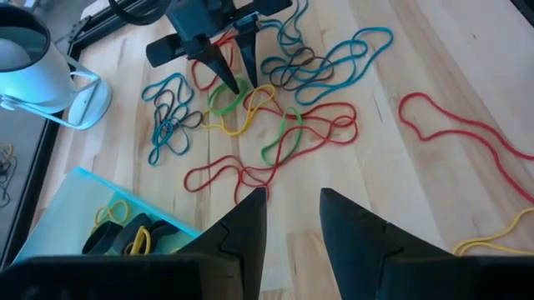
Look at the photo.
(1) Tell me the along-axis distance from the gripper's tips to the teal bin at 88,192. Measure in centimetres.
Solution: about 23.3 centimetres
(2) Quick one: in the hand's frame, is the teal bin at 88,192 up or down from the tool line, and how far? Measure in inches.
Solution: down 4.9 inches
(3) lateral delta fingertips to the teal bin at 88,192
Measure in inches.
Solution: left 10.4 inches
